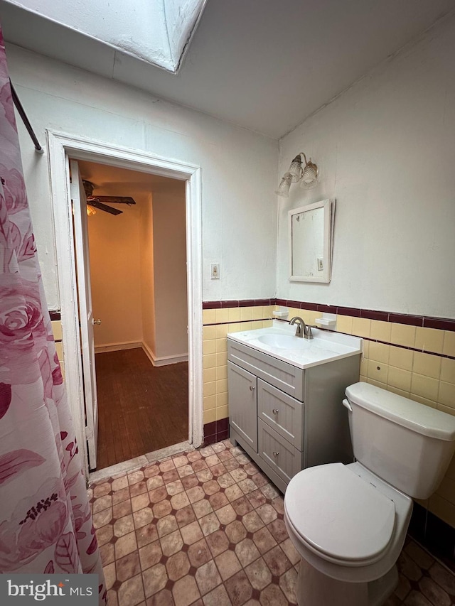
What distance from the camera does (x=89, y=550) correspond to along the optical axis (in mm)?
760

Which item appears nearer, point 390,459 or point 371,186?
point 390,459

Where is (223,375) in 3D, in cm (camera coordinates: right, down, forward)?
(-3, 57, 189)

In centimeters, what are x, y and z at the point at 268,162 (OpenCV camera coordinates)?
(33, -113, 192)

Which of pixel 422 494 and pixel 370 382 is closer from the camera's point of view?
pixel 422 494

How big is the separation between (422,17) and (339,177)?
0.66 m

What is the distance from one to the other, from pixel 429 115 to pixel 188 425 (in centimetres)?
244

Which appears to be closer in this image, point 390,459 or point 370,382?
point 390,459

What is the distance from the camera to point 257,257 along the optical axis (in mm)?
1956

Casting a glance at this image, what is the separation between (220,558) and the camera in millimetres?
1106

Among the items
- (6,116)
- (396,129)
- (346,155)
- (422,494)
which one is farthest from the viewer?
(346,155)

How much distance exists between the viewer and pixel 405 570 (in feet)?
3.49

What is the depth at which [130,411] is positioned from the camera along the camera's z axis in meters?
2.27

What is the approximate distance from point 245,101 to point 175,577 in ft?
8.39

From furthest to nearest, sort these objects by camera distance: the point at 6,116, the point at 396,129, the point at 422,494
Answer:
the point at 396,129 > the point at 422,494 > the point at 6,116

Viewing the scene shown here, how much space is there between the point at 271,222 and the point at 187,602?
2.20 m

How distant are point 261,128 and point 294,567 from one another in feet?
8.56

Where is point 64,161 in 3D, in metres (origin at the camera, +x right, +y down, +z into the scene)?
(-0.89, -0.77, 1.30)

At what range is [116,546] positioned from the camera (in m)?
1.16

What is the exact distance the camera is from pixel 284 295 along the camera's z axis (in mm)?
2008

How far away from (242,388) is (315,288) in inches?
35.0

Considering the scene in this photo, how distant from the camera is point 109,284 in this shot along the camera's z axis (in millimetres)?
4059

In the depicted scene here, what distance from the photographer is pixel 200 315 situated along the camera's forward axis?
1.75m
